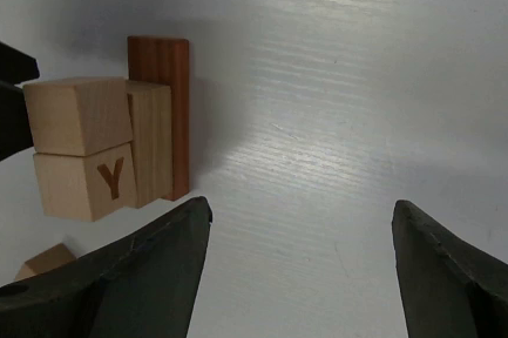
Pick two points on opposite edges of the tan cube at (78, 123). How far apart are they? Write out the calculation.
Physical span ~ 3.1 cm
Opposite edges: (73, 79), (82, 155)
Span in the image = sqrt((82 - 73)**2 + (155 - 79)**2) = 77 px
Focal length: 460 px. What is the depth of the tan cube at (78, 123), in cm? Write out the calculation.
Distance from the camera = focal length * physical span / span in the image = 460 * 3.1 / 77 = 18.5 cm
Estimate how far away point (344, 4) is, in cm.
21.3
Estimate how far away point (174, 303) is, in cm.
11.7
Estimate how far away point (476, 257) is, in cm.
9.5
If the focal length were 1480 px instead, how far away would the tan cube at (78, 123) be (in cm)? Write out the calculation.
Distance from the camera = focal length * physical span / span in the image = 1480 * 3.1 / 77 = 59.6 cm
